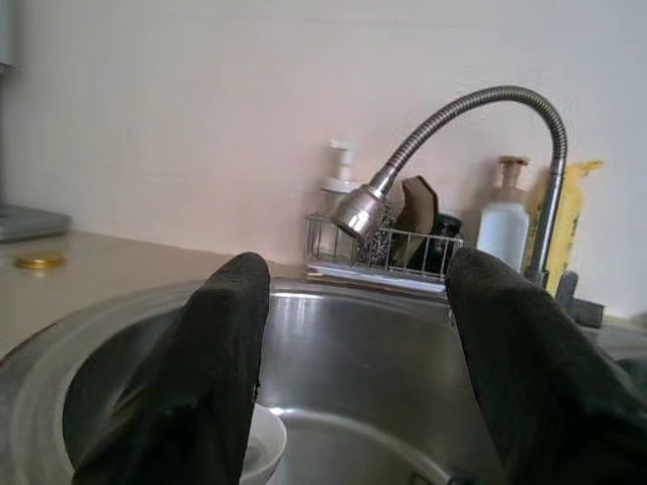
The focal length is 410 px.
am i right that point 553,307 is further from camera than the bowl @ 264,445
Nope
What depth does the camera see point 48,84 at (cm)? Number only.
79.1
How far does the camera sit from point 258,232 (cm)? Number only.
63.8
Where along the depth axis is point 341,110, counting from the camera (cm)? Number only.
58.4
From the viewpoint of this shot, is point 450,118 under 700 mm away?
Yep
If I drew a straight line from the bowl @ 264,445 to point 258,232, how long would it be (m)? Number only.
0.309
